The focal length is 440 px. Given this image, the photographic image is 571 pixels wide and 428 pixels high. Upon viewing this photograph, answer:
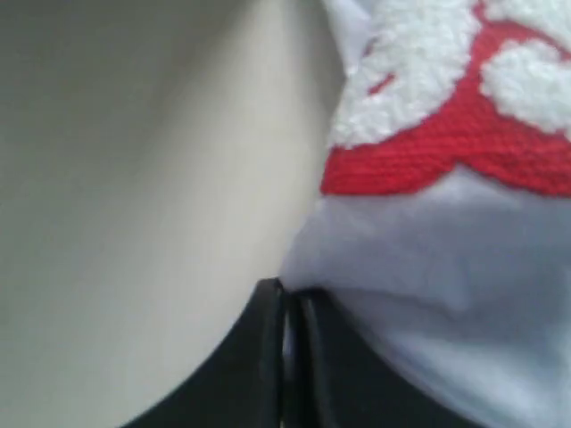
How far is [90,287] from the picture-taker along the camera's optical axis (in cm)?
15.4

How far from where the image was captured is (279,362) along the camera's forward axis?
9.2 centimetres

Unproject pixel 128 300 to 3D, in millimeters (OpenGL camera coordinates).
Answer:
(-53, -37, -152)

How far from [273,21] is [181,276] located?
0.097 m

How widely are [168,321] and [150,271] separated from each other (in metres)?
0.018

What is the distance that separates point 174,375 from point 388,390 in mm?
101

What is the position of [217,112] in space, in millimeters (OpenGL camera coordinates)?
(-24, 29, -157)

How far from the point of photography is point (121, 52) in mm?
163

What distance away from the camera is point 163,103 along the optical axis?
0.160 metres

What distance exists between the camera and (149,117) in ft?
0.524

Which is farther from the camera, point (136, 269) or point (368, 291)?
point (136, 269)

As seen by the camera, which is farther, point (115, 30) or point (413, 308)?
point (115, 30)

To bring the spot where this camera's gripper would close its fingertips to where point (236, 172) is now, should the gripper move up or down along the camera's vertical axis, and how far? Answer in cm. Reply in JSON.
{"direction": "up", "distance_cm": 3.9}

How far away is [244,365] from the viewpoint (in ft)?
0.249

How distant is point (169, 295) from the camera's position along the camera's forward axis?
151 millimetres

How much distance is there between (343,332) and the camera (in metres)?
0.087

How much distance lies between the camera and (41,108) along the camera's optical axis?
0.164 meters

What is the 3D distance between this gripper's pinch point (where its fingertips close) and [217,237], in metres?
0.044

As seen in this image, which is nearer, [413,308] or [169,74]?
[413,308]

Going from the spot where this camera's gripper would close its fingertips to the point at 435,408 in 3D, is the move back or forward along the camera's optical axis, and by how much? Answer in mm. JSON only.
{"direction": "back", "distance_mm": 58}

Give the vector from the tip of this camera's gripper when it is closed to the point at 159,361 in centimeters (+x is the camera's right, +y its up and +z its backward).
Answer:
(-4.3, -2.4, -2.9)

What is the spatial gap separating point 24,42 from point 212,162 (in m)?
0.087

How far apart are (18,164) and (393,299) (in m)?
0.140

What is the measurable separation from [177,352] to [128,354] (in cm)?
1.7

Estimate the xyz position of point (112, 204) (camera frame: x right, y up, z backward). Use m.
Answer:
(-0.061, -0.004, -0.157)
